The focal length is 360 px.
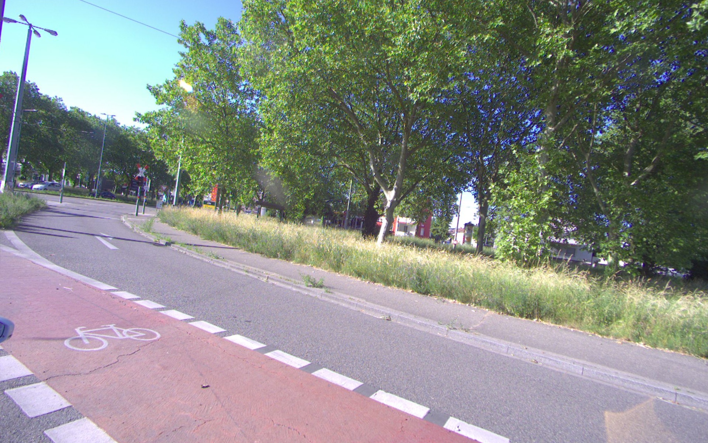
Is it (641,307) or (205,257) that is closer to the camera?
(641,307)

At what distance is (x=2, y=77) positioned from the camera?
2247 inches

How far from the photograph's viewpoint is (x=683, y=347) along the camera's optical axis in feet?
20.9

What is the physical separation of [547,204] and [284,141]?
476 inches

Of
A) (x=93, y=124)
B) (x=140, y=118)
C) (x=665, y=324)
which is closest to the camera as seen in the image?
(x=665, y=324)

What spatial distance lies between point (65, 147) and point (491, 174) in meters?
80.5

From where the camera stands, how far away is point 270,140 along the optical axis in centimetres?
1842

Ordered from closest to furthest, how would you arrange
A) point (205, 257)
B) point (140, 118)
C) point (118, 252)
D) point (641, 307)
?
point (641, 307) → point (118, 252) → point (205, 257) → point (140, 118)

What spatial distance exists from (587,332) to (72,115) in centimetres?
8939

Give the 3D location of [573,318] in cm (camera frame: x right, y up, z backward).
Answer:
(449, -171, -749)

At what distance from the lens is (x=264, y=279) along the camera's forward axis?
30.9 feet

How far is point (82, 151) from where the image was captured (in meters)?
70.5

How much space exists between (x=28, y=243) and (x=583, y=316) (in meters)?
13.8

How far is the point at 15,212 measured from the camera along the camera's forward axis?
15.3m

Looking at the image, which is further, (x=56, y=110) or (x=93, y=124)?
(x=93, y=124)

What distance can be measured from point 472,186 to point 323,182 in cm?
1575

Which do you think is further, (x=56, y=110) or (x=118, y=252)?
(x=56, y=110)

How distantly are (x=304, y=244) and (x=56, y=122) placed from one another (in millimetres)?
74355

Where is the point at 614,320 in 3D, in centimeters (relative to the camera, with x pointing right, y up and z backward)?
(545, -180, -766)

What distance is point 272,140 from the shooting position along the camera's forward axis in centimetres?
1885

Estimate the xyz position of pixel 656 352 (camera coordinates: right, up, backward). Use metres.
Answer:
(5.16, -2.00, -6.24)

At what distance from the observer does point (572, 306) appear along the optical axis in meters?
7.75

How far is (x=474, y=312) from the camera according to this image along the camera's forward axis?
782 cm
